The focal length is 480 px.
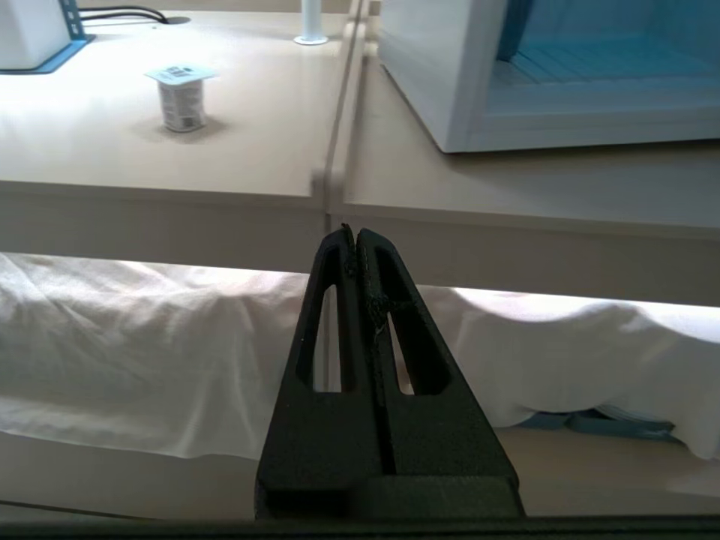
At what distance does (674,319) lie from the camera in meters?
0.721

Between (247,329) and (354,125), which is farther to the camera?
(247,329)

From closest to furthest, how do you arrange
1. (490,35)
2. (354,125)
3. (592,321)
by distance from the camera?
(490,35), (354,125), (592,321)

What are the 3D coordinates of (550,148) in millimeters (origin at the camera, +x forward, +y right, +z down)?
(556, 206, -133)

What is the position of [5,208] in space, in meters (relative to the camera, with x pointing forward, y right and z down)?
(0.485, -0.375, -0.065)

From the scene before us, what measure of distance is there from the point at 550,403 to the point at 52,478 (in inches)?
37.84

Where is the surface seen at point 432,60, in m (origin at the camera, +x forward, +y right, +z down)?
(0.518, 0.074, -0.218)

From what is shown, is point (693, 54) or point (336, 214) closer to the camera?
point (336, 214)

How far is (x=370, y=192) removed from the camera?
47.8 centimetres

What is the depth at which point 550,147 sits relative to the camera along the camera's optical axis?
532mm

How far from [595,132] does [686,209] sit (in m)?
0.116

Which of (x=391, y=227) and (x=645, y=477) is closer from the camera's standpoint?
(x=391, y=227)

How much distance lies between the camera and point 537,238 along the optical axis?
47.9 cm

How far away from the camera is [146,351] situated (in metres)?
0.779

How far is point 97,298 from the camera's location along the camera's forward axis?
78.8 centimetres

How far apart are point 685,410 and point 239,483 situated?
74.2 cm

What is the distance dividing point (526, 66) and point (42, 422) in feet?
3.029

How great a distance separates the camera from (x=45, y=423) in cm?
80.1

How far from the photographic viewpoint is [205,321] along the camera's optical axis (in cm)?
75.6

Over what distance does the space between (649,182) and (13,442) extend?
42.17 inches

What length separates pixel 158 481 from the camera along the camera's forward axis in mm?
914

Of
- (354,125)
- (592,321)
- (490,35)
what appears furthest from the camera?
(592,321)

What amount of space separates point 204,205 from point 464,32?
28.5 centimetres
